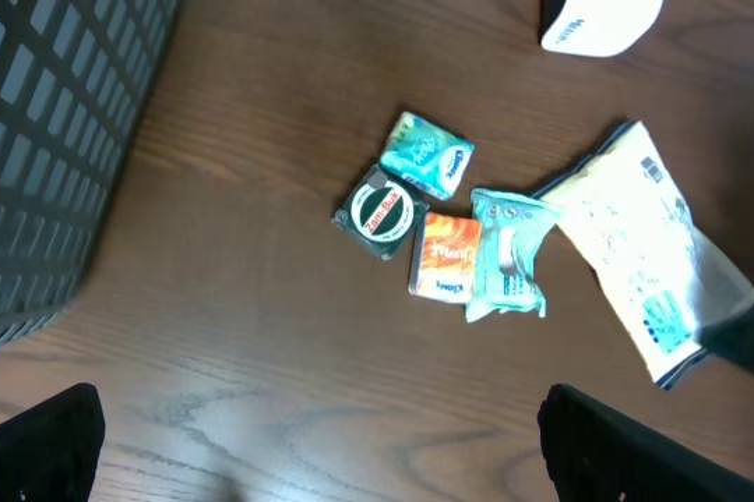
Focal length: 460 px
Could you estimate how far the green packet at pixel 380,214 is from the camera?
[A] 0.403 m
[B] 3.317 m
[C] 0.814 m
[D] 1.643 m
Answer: A
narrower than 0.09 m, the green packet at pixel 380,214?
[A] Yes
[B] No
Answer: A
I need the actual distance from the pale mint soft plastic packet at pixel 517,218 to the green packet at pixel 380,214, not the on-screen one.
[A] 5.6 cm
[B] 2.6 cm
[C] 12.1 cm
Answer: C
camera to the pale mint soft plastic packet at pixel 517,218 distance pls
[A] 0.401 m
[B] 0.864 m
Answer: A
